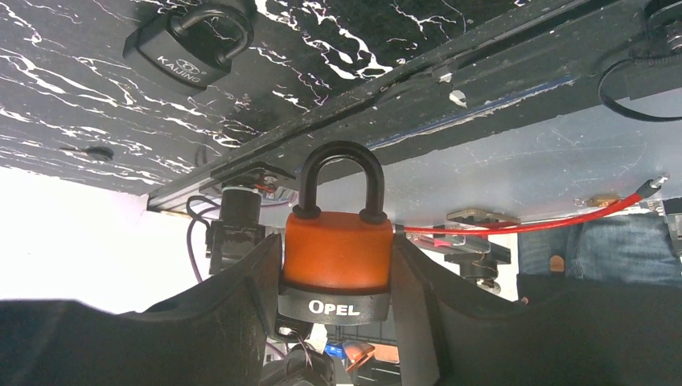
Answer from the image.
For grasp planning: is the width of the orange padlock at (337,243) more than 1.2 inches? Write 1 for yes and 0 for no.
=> 1
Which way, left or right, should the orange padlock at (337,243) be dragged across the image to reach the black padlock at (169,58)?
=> left
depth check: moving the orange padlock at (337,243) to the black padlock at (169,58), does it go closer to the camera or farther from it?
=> farther
